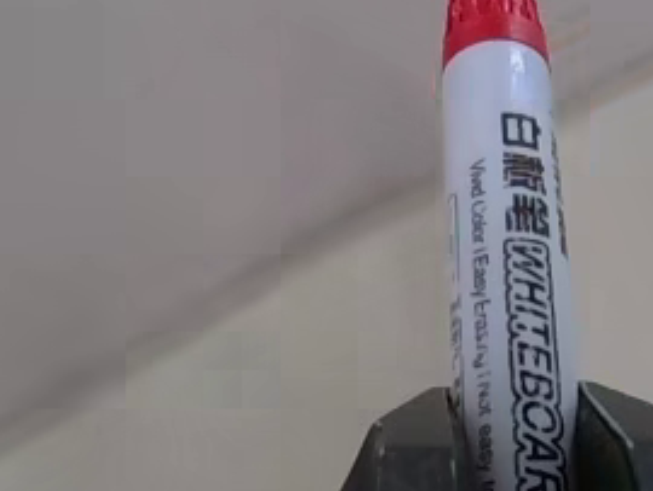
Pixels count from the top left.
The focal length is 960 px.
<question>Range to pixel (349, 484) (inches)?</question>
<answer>Roughly 2.9 in from the viewpoint.</answer>
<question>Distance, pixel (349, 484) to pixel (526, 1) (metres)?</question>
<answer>Straight line: 0.075 m.</answer>
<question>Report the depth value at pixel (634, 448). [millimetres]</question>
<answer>Its depth is about 74 mm.</answer>
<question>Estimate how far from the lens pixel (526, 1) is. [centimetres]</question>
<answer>Its depth is about 12.5 cm.</answer>
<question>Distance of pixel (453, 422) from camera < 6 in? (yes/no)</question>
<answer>yes</answer>
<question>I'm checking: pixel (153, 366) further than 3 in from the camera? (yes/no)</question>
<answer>yes</answer>
